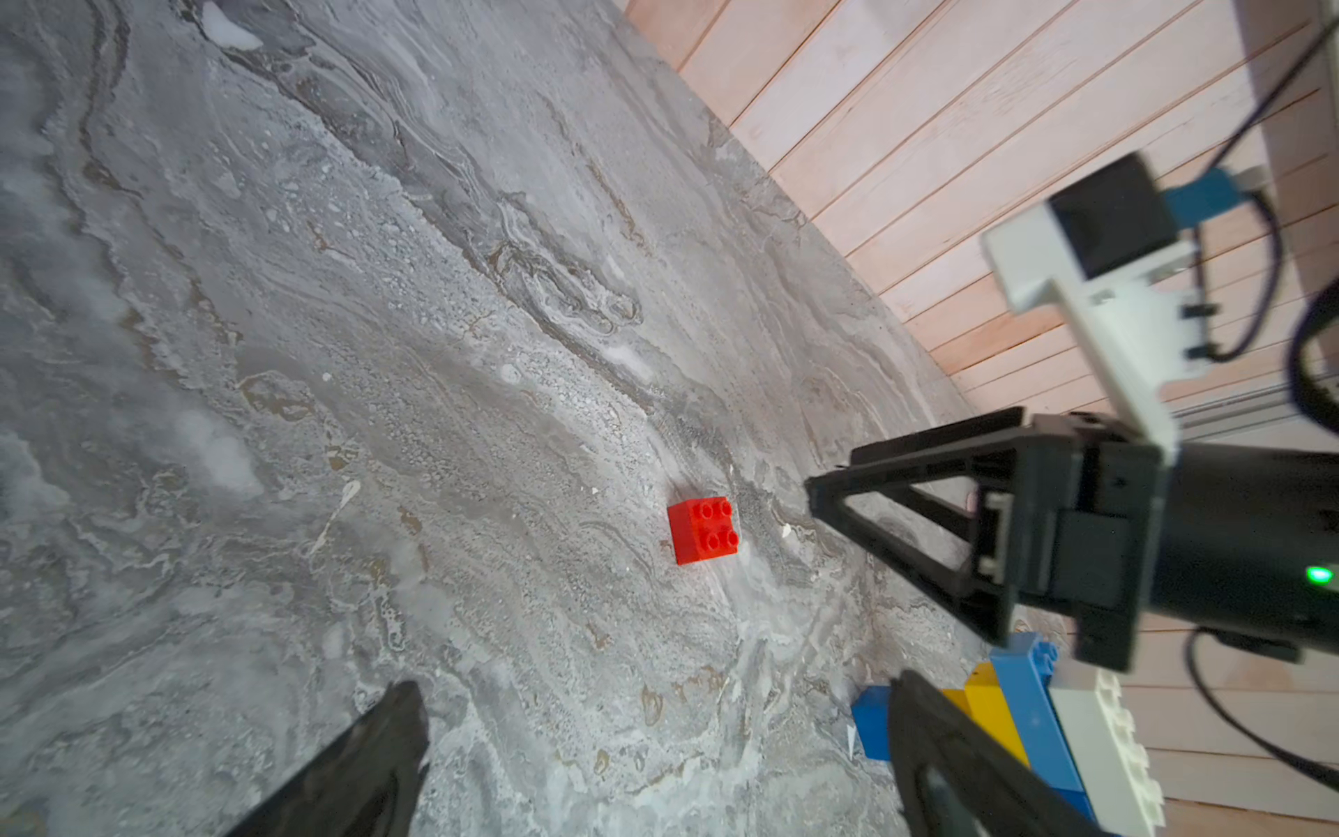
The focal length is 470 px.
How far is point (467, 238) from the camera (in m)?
0.245
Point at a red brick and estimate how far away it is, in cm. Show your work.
Position in the image: (704, 530)
Edges: (697, 499), (710, 559)
Size in the image = sqrt((710 - 697)^2 + (559 - 499)^2) = 61 px
Actual size: about 3.1 cm
Distance from the camera = focal length * actual size / size in the image = 470 * 3.1 / 61 = 23.9 cm
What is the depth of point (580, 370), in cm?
26.3
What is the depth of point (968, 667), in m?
0.435
